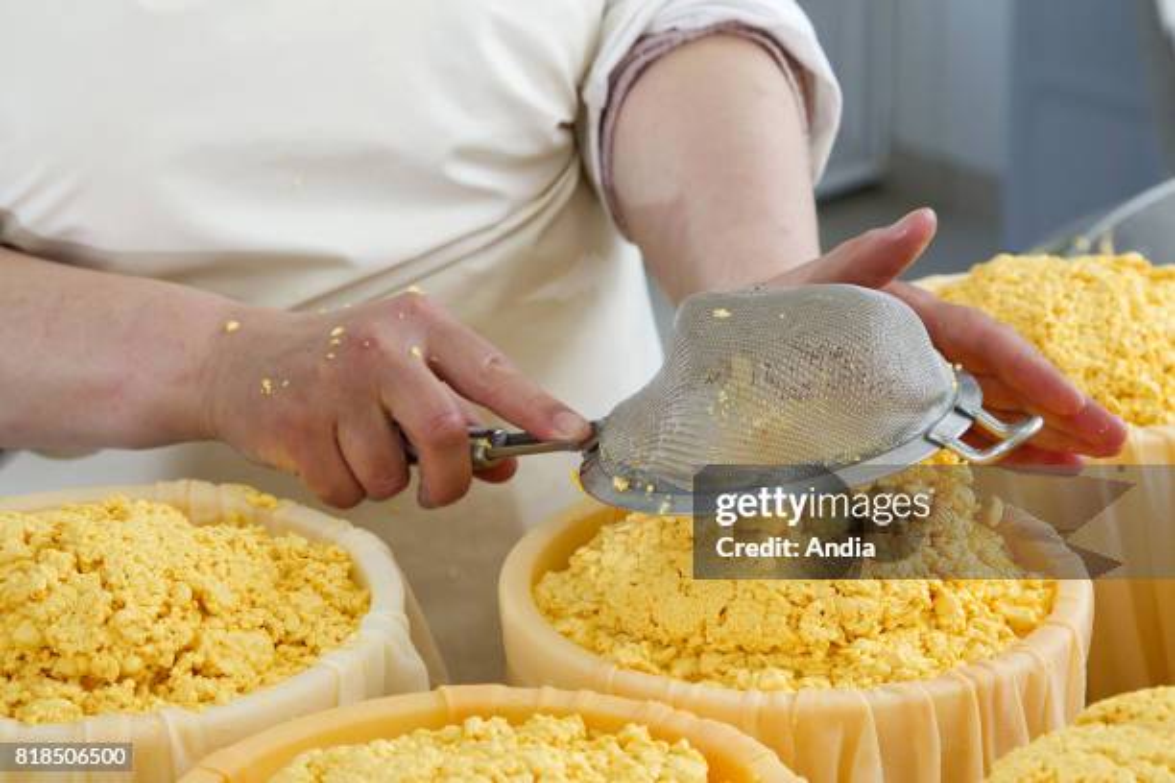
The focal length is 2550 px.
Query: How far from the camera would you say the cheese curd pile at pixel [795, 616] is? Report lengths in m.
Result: 1.113 meters.
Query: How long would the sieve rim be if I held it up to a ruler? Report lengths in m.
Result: 0.177 meters.
